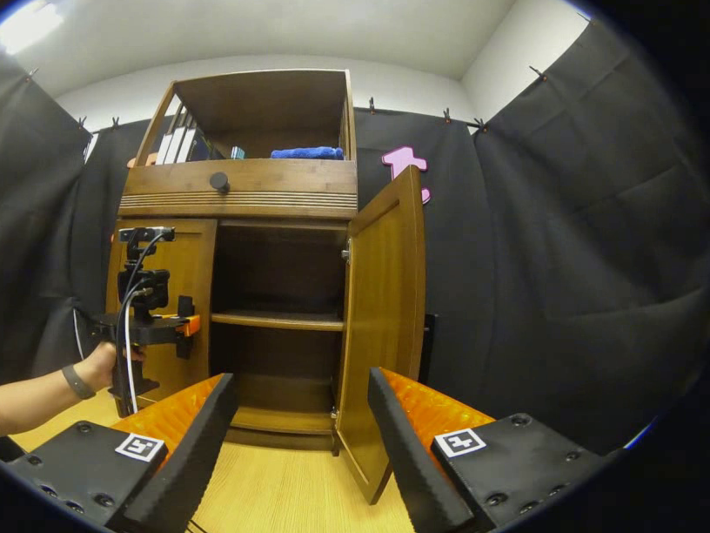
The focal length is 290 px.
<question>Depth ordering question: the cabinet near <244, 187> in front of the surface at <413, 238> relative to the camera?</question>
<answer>no</answer>
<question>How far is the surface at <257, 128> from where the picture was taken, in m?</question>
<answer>approximately 0.98 m</answer>
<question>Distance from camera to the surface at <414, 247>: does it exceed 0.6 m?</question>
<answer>no</answer>
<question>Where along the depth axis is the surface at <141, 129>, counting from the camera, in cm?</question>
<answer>approximately 91 cm</answer>
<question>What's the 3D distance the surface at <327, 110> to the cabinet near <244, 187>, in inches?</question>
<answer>approximately 24 in</answer>
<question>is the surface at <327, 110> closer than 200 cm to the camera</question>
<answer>yes</answer>
